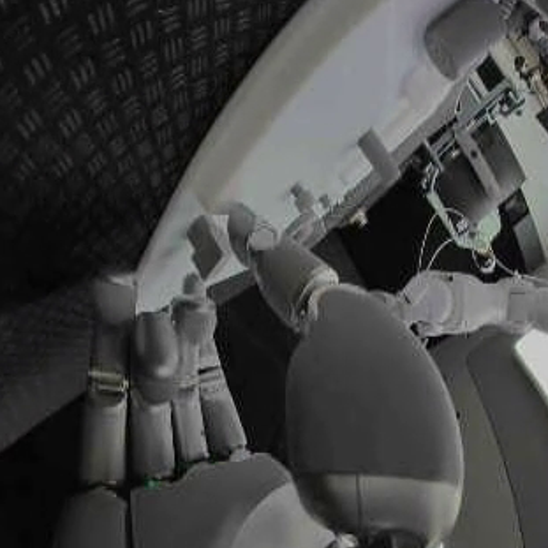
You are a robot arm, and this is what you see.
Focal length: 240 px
For the point at (180, 124) versus the point at (59, 369), closer to the camera is the point at (180, 124).
By my estimate, the point at (235, 145) is 0.09 metres from the camera.
The point at (37, 344) appears at a camera distance of 0.08 metres.
